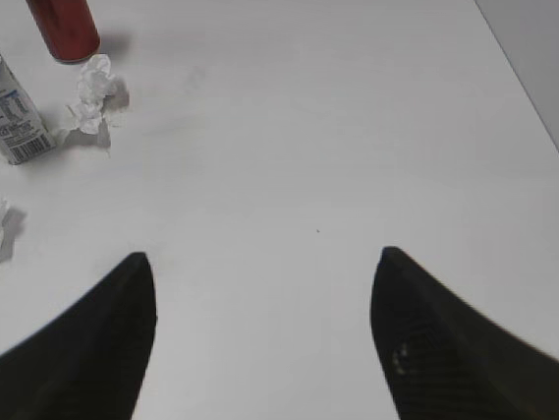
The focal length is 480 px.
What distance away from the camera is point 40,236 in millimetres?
401

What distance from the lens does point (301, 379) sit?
334 millimetres

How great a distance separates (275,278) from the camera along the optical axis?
37.6cm

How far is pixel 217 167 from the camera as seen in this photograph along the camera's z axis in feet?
1.443

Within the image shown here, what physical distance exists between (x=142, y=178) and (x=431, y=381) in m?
0.381

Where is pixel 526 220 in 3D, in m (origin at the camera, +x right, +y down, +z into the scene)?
(0.202, 0.009, 0.403)

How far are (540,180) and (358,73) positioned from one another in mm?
205

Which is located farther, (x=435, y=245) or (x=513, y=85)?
(x=513, y=85)

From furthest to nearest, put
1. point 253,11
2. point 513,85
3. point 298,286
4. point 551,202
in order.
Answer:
point 253,11 → point 513,85 → point 551,202 → point 298,286

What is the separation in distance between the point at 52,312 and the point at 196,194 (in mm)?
145

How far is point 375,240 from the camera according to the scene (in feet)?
1.294

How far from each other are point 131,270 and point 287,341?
258 millimetres

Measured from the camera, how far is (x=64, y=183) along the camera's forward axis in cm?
43.2

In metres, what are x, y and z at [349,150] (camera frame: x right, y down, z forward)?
(0.065, -0.056, 0.450)

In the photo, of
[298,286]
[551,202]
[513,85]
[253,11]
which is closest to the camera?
[298,286]

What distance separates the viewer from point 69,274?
1.248ft

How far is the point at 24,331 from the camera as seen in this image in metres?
0.355

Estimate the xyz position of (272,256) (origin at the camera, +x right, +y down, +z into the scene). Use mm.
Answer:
(-6, 37, 387)

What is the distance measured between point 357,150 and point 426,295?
0.364 metres

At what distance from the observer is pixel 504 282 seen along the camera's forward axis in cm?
37.2

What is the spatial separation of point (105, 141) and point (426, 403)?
0.429 metres

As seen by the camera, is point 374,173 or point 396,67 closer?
point 374,173
